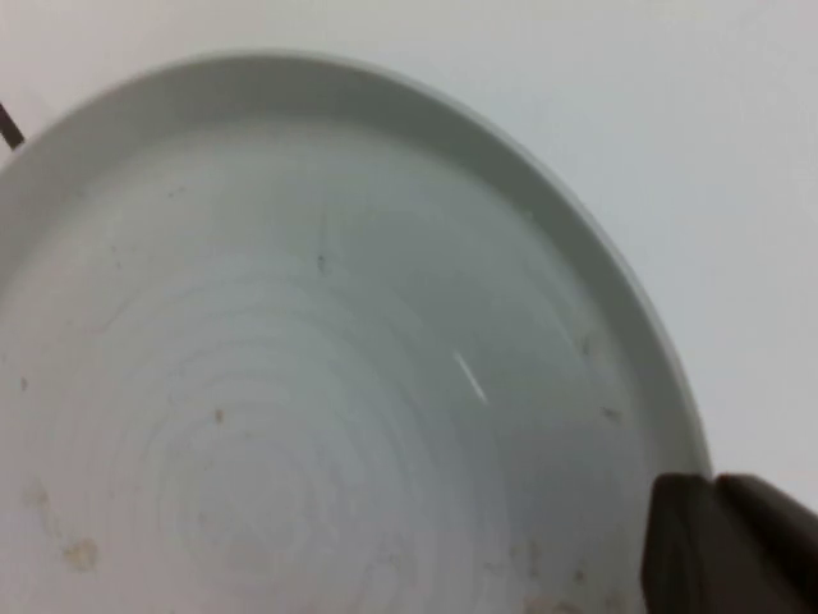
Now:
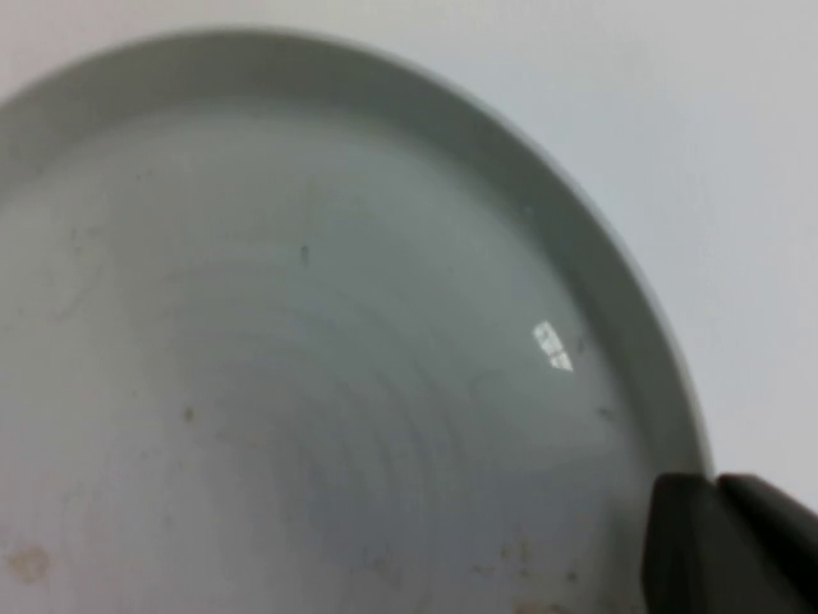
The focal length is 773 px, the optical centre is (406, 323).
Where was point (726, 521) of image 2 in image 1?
on the gripper
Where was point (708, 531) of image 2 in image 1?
on the gripper
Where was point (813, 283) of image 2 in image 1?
[682, 239]
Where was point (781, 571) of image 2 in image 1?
on the gripper
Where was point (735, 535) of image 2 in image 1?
on the gripper
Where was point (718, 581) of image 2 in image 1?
on the gripper
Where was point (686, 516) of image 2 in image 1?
on the gripper
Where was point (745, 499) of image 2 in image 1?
on the gripper
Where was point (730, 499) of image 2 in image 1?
on the gripper
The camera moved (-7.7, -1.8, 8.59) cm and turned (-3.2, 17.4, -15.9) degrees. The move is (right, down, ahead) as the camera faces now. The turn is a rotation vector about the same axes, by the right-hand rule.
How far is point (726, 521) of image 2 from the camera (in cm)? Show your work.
In image 1: it moves with the camera, so can't triangulate
Estimated depth ≈ 9.7 cm
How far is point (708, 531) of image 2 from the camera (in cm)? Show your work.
In image 1: it moves with the camera, so can't triangulate
Estimated depth ≈ 9.5 cm
